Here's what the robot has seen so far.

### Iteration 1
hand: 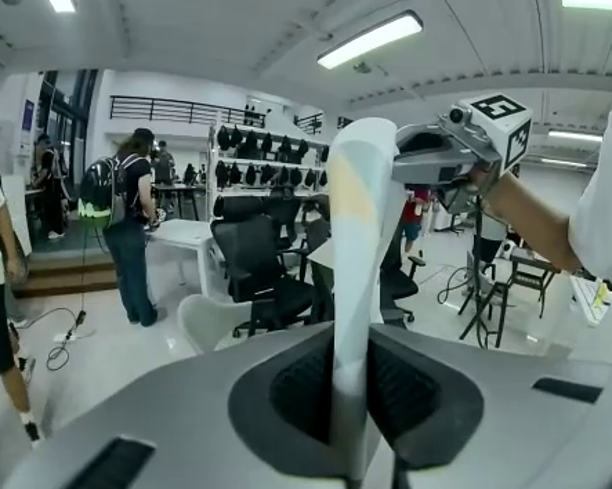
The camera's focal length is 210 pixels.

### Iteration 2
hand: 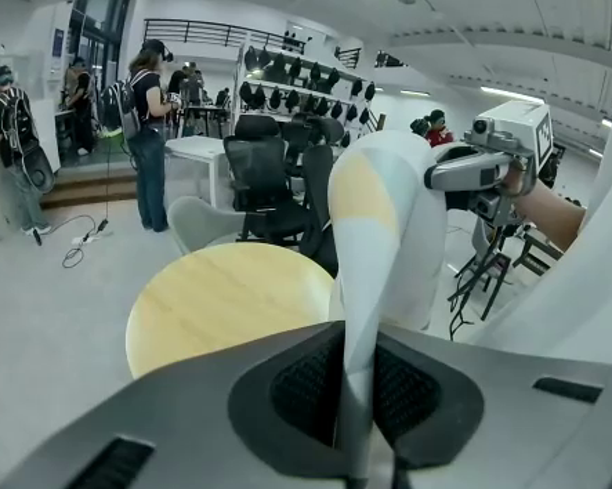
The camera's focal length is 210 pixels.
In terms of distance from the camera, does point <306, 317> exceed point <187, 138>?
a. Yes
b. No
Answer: b
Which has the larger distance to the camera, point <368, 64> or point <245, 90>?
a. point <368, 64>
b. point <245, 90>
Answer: a
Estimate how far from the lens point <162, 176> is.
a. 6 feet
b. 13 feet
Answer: a
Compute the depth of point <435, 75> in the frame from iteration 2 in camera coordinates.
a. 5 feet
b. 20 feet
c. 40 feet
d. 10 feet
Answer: d
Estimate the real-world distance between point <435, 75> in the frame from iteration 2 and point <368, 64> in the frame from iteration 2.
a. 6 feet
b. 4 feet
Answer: a
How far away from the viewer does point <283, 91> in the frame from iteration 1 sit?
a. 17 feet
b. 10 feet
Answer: b
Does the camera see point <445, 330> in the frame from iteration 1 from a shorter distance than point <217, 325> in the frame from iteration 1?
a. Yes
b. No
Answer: b
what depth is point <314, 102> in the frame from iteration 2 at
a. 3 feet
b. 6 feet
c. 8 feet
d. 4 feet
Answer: c
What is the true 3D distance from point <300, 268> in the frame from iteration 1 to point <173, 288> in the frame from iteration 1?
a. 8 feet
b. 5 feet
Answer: b
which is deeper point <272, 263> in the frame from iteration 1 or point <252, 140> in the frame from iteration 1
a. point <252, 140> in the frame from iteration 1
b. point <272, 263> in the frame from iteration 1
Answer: a
